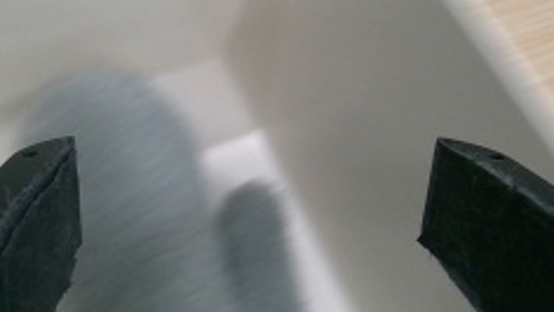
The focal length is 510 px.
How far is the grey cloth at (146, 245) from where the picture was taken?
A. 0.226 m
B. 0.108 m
A
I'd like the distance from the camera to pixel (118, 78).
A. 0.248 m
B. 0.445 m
A
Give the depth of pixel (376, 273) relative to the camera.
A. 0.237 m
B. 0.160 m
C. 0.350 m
A
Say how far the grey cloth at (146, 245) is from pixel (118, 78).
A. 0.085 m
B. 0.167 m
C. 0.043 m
A
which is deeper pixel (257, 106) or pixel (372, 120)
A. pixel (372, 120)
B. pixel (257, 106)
B
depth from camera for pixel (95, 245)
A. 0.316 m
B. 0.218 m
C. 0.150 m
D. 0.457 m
B
